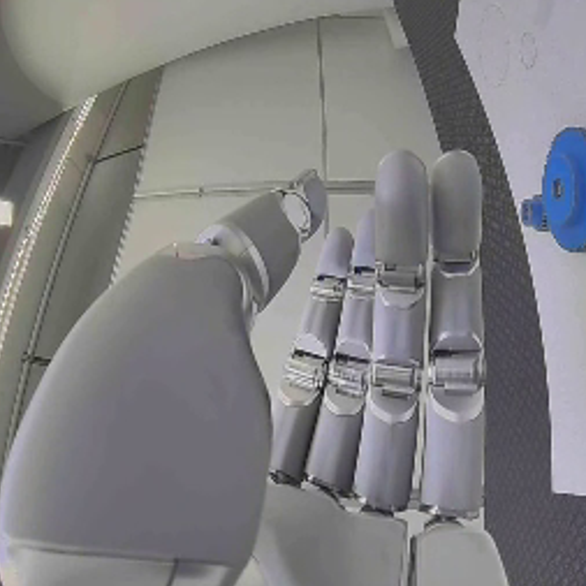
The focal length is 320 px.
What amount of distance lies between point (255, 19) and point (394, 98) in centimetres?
63.4

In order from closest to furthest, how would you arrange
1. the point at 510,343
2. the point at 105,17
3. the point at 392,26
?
the point at 510,343 → the point at 105,17 → the point at 392,26

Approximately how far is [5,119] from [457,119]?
6.799 ft

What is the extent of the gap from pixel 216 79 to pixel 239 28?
1.318 feet

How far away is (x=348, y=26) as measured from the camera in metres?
1.429

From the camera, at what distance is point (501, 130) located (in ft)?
0.835

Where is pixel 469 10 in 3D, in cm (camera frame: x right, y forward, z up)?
(20.0, 26.8, 24.1)

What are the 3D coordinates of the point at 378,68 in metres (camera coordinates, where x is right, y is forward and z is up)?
(0.419, 1.317, 0.825)

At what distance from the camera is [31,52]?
3.116ft

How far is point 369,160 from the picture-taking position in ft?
3.885

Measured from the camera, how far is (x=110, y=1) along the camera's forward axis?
895 millimetres

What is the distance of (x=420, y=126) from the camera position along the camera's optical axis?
119.6 cm

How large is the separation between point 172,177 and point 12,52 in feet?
3.128

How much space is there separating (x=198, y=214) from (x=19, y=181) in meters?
1.158

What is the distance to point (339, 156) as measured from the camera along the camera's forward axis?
47.70 inches

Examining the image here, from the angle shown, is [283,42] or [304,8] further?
[283,42]

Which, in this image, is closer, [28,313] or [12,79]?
[12,79]

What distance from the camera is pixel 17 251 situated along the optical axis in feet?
3.784

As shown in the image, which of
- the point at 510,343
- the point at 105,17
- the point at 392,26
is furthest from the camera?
the point at 392,26

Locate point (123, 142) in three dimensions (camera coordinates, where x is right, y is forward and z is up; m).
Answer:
(-1.038, 1.708, 0.774)

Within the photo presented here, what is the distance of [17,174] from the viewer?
1323 millimetres

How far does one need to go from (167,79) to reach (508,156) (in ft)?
5.929
